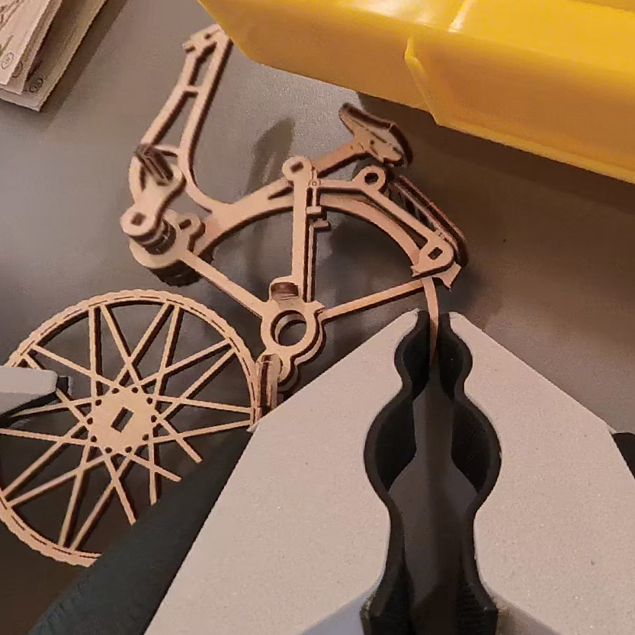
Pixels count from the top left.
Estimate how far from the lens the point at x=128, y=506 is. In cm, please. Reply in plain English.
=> From the viewpoint of this photo, the point at x=128, y=506 is 15.1 cm away.
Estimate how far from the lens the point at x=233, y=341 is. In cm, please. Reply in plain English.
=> From the viewpoint of this photo, the point at x=233, y=341 is 15.2 cm away.
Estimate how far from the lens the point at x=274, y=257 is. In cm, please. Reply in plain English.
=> From the viewpoint of this photo, the point at x=274, y=257 is 18.6 cm away.
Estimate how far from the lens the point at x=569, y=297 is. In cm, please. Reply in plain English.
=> From the viewpoint of this photo, the point at x=569, y=297 is 14.1 cm away.
